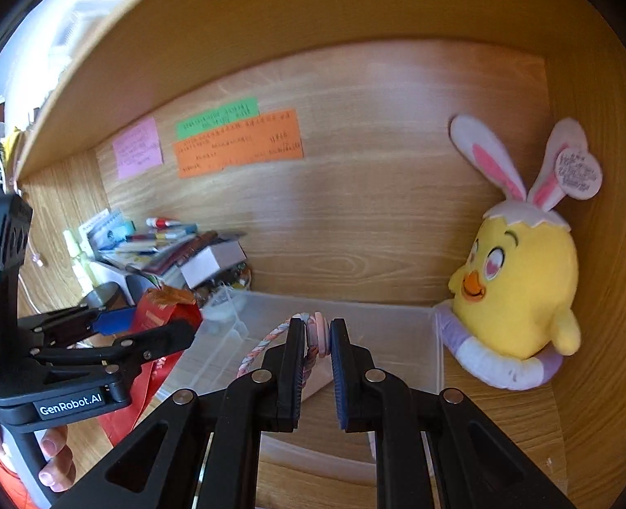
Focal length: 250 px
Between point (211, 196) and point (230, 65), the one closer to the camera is point (230, 65).
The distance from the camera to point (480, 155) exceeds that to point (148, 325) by 66 millimetres.
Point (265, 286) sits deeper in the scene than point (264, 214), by 57 millimetres.
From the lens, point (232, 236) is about 374 millimetres away.
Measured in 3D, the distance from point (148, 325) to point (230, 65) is 292 millimetres.
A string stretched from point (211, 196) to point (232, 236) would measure 72 millimetres.
